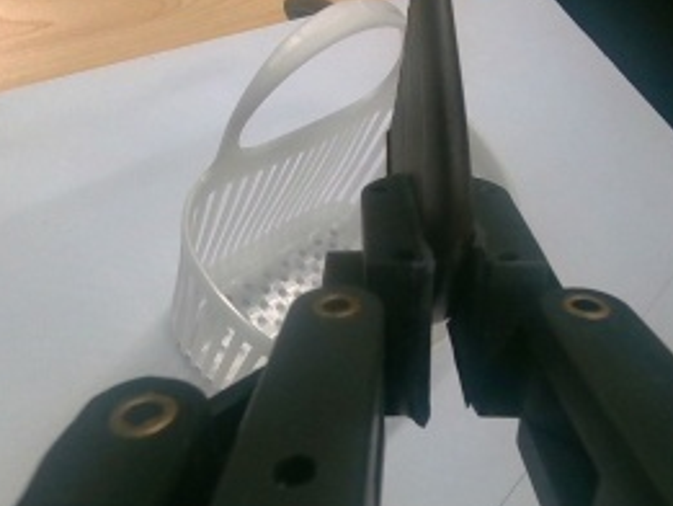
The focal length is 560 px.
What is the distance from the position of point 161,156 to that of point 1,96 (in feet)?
0.241

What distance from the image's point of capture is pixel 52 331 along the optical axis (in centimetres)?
23.5

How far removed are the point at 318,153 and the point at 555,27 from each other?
0.381m

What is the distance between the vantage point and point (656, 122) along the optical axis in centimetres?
48.9

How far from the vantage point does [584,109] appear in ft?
1.493

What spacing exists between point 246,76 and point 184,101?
44mm

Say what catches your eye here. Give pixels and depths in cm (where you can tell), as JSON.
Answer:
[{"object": "basket", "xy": [272, 212], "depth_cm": 25.7}, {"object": "strip", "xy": [431, 109]}]

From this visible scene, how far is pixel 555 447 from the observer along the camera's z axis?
74 millimetres

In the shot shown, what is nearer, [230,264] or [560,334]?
[560,334]

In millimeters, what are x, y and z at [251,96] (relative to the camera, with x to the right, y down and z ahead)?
(-24, -45, 165)

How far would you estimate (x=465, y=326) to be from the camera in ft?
0.304

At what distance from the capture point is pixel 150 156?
0.291 meters

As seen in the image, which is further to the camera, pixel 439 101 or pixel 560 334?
pixel 439 101

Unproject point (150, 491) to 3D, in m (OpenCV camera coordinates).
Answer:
(-0.017, 0.023, 0.054)

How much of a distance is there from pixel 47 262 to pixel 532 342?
0.741 feet

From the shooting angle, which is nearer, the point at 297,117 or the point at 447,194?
the point at 447,194

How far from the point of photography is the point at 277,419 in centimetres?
6.2

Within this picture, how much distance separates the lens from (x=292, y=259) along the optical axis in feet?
0.938
